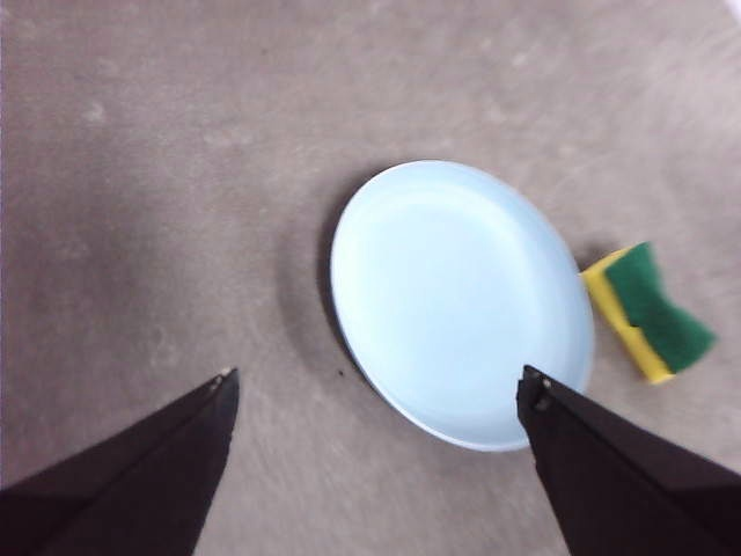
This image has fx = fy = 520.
If a perception system reported the sponge's side relative to the gripper in the camera view with left and right swapped by a bug, which side would it report, left or right?
left

If the sponge were pushed a little toward the right edge of the frame, would it get farther from the centre?
yes

